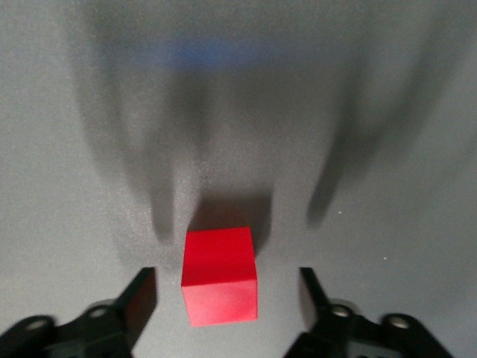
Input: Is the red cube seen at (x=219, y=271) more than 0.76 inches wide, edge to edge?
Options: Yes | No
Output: Yes
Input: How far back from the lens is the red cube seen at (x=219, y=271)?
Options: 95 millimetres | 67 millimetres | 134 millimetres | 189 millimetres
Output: 134 millimetres
